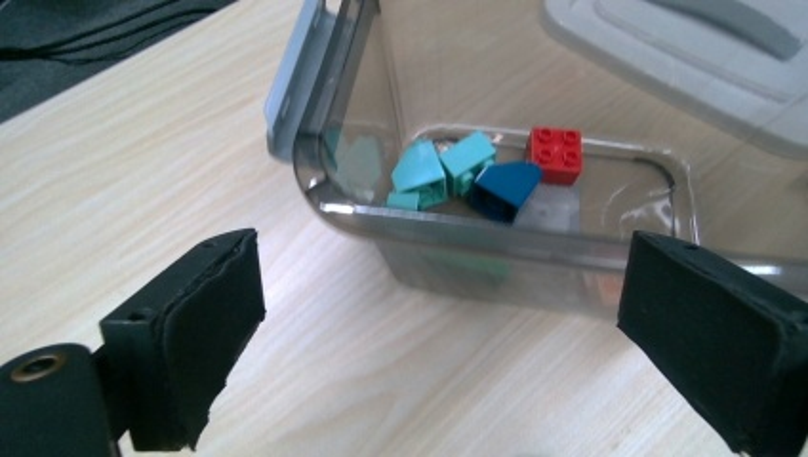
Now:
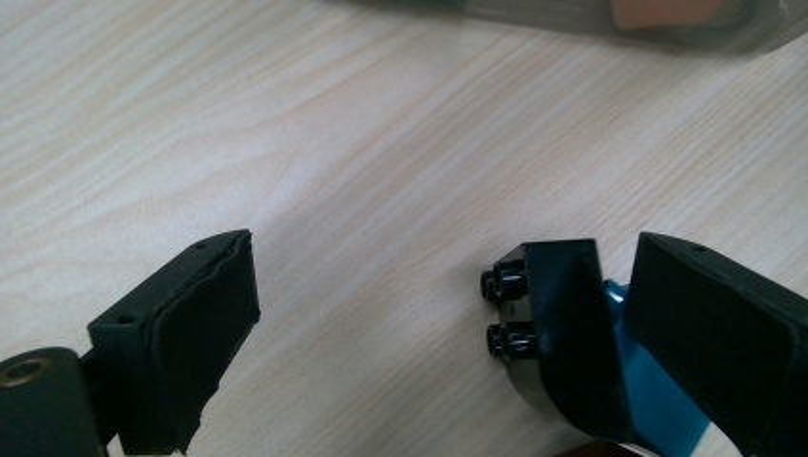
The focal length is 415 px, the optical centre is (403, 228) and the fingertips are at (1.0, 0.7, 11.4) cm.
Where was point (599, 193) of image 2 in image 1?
[587, 422]
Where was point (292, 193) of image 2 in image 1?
[396, 421]
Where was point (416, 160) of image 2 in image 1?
[470, 399]
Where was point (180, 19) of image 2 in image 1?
[323, 299]
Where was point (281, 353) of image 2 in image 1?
out of view
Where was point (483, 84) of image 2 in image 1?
[510, 343]
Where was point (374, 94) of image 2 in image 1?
[442, 351]
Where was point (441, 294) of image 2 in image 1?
out of view
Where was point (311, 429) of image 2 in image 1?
out of view
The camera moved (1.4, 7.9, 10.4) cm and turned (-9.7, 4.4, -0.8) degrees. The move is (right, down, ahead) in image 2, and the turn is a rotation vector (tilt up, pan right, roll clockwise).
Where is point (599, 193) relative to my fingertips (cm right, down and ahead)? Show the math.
Same point in image 1: (587, 422)
Lens distortion: small
With the camera's turn undone = (587, 422) rotated by (9.7, -4.4, 0.8) degrees = (538, 340)
Shift in y = 340 − 193 = 147 px
Pixels from centre = 340 − 228 = 112 px
Depth = (focal length × move down − pixels from centre × move ahead) ÷ shift = (415 × 7.9 − 112 × 10.4) ÷ 147 = (3278.5 − 1164.8) ÷ 147 = 2113.7 ÷ 147 = 14.4 cm
Right of the camera = (x − centre x) × depth ÷ focal length = (599 − 403) × 14.4 ÷ 415 = 6.8 cm
Down from the camera = (y − centre y) × depth ÷ focal length = (193 − 228) × 14.4 ÷ 415 = -1.2 cm
From the fingertips = (right, down, depth) − fingertips = (6.8, -1.2, 14.4) − (1.0, 0.7, 11.4) = (5.8, -1.9, 3.0) cm
If I closed now, would that point be between the fingertips? no
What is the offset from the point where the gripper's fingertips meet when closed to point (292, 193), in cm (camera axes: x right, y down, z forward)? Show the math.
Same point in image 1: (396, 421)
Lens distortion: small
With the camera's turn undone = (396, 421) rotated by (9.7, -4.4, 0.8) degrees = (363, 341)
Shift in y = 341 − 193 = 148 px
Pixels from centre = 341 − 228 = 113 px
Depth = (focal length × move down − pixels from centre × move ahead) ÷ shift = (415 × 7.9 − 113 × 10.4) ÷ 148 = (3278.5 − 1175.2) ÷ 148 = 2103.3 ÷ 148 = 14.2 cm
Right of the camera = (x − centre x) × depth ÷ focal length = (292 − 403) × 14.2 ÷ 415 = -3.8 cm
Down from the camera = (y − centre y) × depth ÷ focal length = (193 − 228) × 14.2 ÷ 415 = -1.2 cm
From the fingertips = (right, down, depth) − fingertips = (-3.8, -1.2, 14.2) − (1.0, 0.7, 11.4) = (-4.8, -1.9, 2.8) cm
If I closed now, would that point be between the fingertips? no
